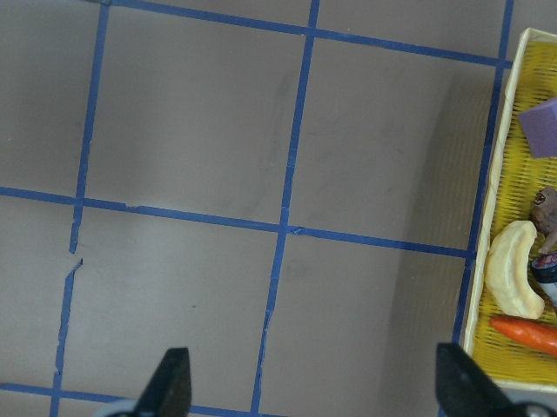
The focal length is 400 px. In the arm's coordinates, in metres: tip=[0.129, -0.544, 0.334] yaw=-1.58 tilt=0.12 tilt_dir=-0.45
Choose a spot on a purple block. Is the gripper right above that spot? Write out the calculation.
Purple block: pixel (540, 126)
Where the gripper would land: (278, 260)
Gap right in the image ≈ 0.296 m
Gap up in the image ≈ 0.149 m
Image right, in the arm's axes = (cos(yaw), sin(yaw)) = (cos(-1.58), sin(-1.58)) = (-0.009, -1.000)
Image up, in the arm's axes = (-sin(yaw), cos(yaw)) = (1.000, -0.009)
Move = gap right × image right + gap up × image up = 0.296 × (-0.009, -1.000) + 0.149 × (1.000, -0.009) = (0.146, -0.297) m
Target = tip + move = (0.129, -0.544) + (0.146, -0.297) = (0.275, -0.841) m
Distance to move = √(0.146² + (-0.297)²) = 0.331 m
Lined up (within 0.02 m)? 0.331 ≥ 0.02, so no
